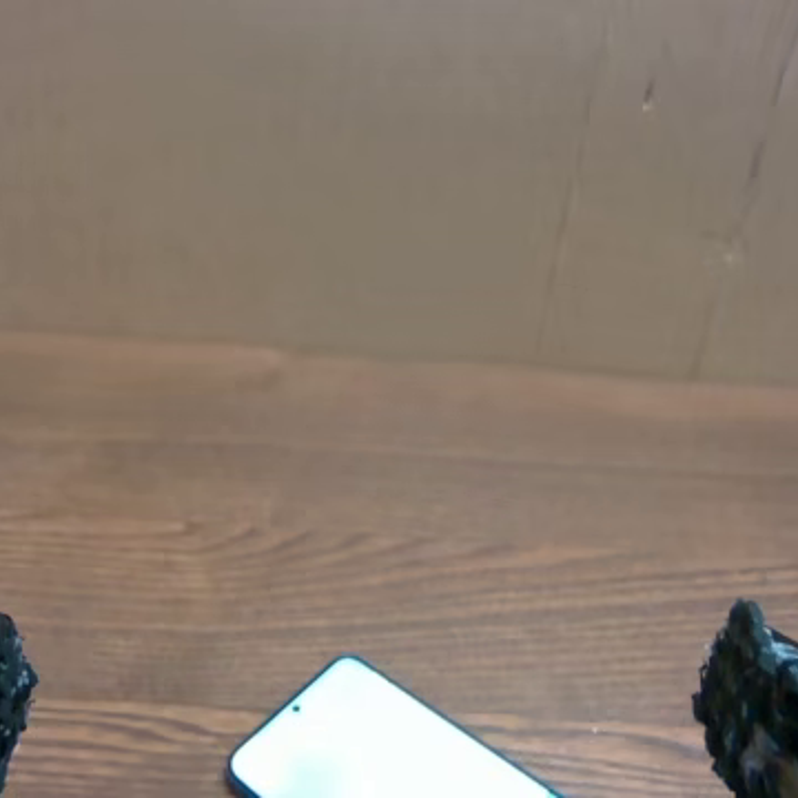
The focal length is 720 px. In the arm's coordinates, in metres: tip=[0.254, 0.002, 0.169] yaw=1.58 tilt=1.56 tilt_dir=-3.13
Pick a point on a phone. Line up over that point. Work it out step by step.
Phone: pixel (355, 741)
Spot straight below the gripper: below the image
Error right in the image ≈ 0.008 m
Error up in the image ≈ 0.120 m
Image right, in the arm's axes = (cos(yaw), sin(yaw)) = (cos(1.58), sin(1.58)) = (-0.009, 1.000)
Image up, in the arm's axes = (-sin(yaw), cos(yaw)) = (-1.000, -0.009)
Move = error right × image right + error up × image up = 0.008 × (-0.009, 1.000) + 0.120 × (-1.000, -0.009) = (-0.120, 0.007) m
New position = tip + move = (0.254, 0.002) + (-0.120, 0.007) = (0.134, 0.009) m
Length of the move = √((-0.120)² + 0.007²) = 0.120 m
Lined up already (within 0.02 m)? 0.120 ≥ 0.02, so no
